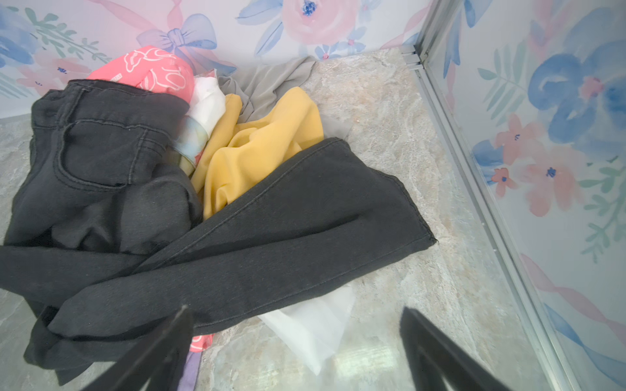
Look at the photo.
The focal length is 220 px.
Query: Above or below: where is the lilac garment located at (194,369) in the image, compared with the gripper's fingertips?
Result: below
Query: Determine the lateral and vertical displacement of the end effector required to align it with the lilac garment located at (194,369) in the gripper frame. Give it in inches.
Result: 5.3in to the left and 9.5in down
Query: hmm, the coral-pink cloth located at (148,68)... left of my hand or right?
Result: left
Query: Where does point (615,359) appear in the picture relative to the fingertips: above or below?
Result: below
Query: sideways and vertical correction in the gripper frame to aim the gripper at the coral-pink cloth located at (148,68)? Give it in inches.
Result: 7.2in to the left and 3.8in up
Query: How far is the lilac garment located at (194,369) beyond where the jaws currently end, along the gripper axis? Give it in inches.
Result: roughly 4.1in
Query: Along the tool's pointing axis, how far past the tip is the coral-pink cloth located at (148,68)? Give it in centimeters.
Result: roughly 25.7cm
